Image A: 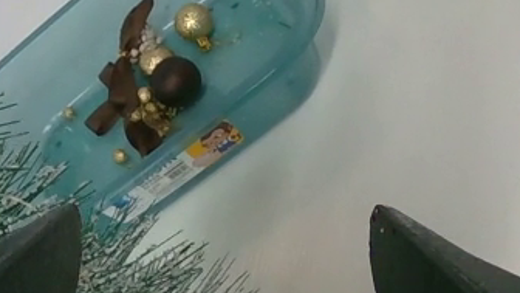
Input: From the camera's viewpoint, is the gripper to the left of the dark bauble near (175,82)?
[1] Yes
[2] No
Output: 2
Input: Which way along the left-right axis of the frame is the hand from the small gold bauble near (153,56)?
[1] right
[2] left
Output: 1
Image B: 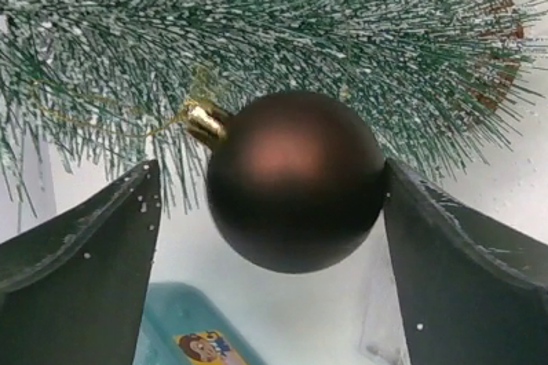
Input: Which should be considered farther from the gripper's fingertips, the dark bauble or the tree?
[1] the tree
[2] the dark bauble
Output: 1
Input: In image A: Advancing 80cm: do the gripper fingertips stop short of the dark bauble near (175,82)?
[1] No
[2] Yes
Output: 1
